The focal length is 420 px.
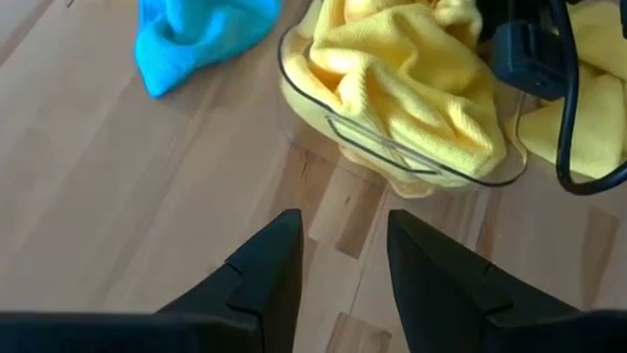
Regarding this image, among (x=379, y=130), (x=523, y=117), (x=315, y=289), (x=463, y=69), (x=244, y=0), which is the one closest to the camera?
(x=379, y=130)

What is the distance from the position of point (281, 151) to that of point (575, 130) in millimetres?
265

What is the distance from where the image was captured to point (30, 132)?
30.9 centimetres

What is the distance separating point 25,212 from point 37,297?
0.195 feet

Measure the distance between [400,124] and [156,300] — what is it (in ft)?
0.673

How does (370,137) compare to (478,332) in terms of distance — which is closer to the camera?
(478,332)

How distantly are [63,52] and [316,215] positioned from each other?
23.8 cm

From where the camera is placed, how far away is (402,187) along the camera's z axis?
1.138ft

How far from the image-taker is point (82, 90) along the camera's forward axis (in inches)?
12.72

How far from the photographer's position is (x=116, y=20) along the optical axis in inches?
13.49

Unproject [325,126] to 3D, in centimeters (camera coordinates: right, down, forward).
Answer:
(0.8, -3.3, 27.3)

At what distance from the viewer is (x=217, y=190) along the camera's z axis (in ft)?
1.066

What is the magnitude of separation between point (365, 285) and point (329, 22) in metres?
0.195

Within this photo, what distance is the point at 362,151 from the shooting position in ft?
0.938

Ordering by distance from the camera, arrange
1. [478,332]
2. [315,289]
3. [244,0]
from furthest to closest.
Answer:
[244,0]
[315,289]
[478,332]

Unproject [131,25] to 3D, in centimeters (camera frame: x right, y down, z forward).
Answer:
(-15.1, -12.5, 34.3)

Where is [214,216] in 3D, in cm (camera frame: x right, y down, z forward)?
(-7.4, 3.0, 31.9)

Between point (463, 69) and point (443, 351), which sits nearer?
point (443, 351)

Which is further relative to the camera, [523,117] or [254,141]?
[523,117]

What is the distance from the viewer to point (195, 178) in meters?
0.323

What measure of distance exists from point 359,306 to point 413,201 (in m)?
0.095

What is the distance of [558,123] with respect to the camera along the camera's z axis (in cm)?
38.4

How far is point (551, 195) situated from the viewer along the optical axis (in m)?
0.378
